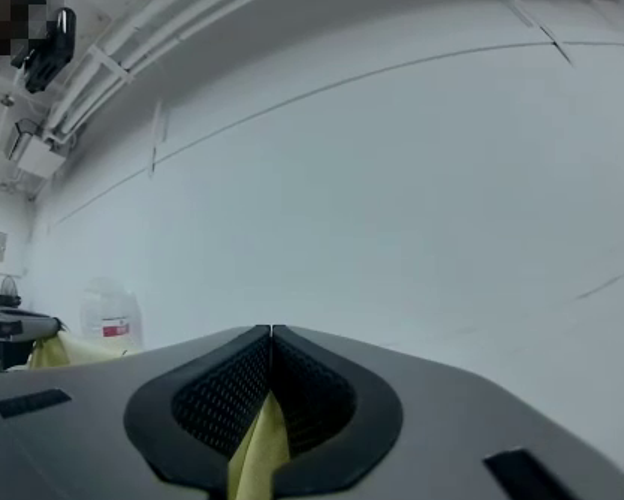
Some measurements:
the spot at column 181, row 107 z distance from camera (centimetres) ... 118.7
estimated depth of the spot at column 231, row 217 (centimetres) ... 94.5
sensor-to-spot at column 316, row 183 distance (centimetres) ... 84.9
